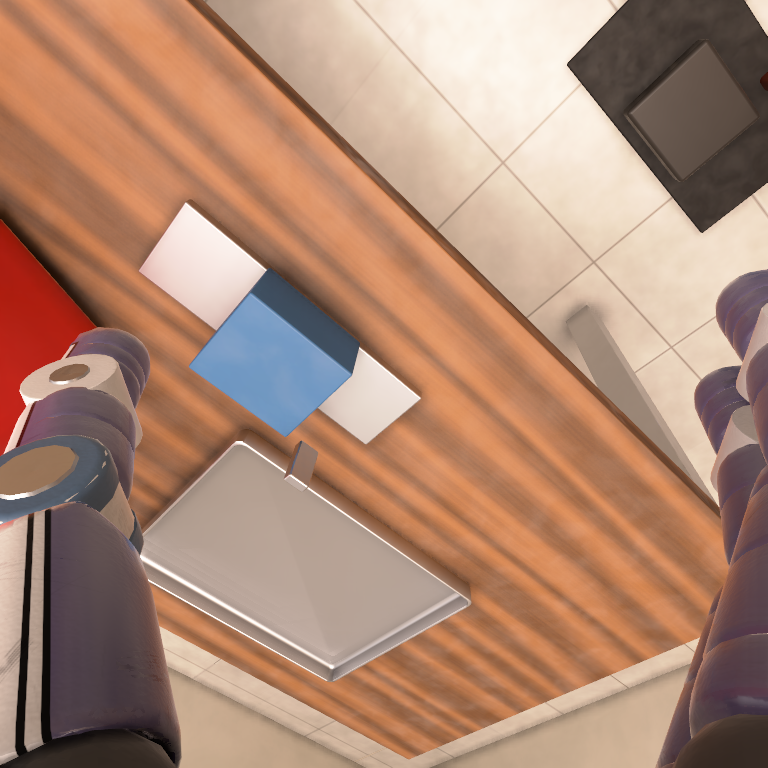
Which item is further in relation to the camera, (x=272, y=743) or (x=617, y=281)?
(x=272, y=743)

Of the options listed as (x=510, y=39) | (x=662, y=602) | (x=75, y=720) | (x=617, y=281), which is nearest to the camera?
(x=75, y=720)

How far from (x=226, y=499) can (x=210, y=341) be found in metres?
0.248

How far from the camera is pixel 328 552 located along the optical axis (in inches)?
24.81

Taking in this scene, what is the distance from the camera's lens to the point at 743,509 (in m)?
0.090

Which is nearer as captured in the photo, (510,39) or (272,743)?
(510,39)

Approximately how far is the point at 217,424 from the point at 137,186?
0.235 meters

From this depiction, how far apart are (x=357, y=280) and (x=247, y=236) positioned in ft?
0.319

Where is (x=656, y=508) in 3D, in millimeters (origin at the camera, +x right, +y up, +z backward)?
(286, -131, -559)

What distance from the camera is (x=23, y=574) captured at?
0.208 feet

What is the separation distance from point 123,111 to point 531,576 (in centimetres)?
61.3

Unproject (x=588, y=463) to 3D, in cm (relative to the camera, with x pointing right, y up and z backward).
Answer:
(20.6, -8.0, -53.5)

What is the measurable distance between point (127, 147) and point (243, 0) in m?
0.763

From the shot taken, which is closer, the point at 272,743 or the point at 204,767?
the point at 204,767

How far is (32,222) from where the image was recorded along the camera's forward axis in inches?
17.62

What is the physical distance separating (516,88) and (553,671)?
99.3cm

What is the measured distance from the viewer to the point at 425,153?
3.542 ft

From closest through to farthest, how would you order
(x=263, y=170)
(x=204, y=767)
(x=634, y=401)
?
(x=263, y=170) < (x=634, y=401) < (x=204, y=767)

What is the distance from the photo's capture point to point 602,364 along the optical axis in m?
1.034

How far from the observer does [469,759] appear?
2.334 meters

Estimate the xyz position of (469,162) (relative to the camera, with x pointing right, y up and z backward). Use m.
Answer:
(0.174, 0.450, -1.082)

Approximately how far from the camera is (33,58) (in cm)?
38.2

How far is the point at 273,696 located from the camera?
2.244m
